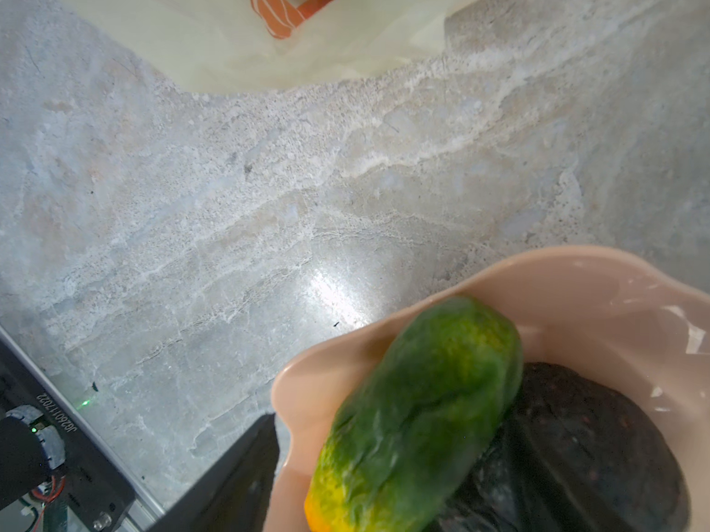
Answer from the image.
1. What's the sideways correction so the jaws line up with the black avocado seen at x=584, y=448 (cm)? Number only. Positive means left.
-6.0
